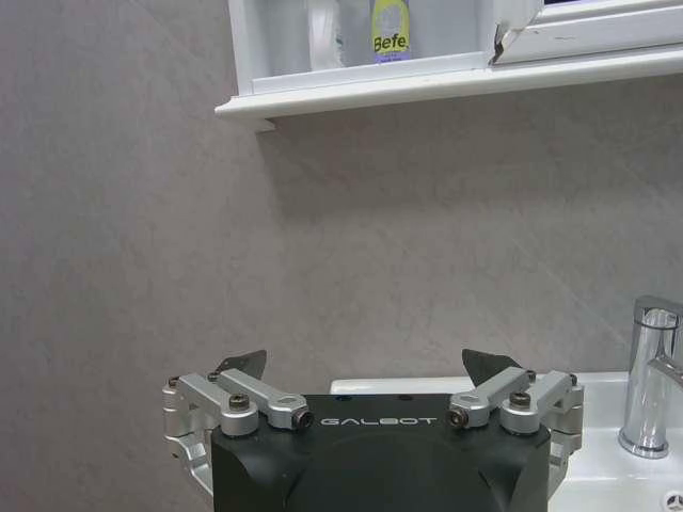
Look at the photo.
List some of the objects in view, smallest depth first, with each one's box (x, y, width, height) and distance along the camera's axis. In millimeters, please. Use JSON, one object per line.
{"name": "yellow and purple bottle", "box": [371, 0, 40, 63], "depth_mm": 464}
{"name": "chrome faucet", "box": [619, 295, 64, 164], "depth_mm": 466}
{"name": "white sink", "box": [331, 372, 352, 140], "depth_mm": 474}
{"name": "white bottle", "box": [307, 0, 38, 71], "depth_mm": 475}
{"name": "white wall cabinet", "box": [216, 0, 467, 119], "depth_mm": 519}

